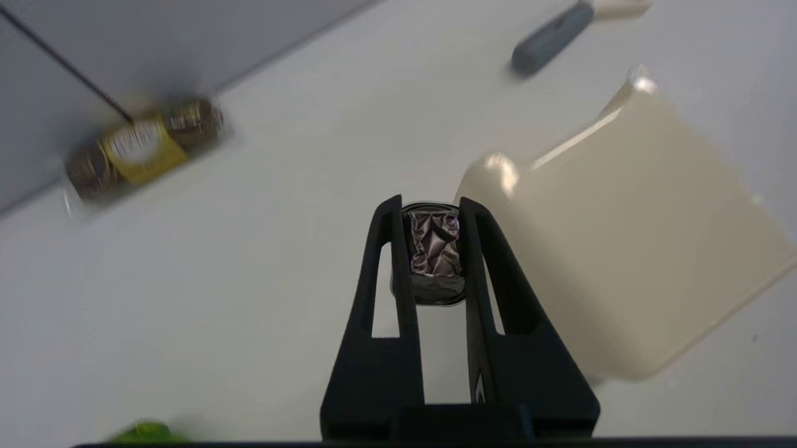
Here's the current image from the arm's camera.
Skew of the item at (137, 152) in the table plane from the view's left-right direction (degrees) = 31°
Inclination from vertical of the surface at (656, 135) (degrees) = 87°
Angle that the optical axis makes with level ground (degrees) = 70°
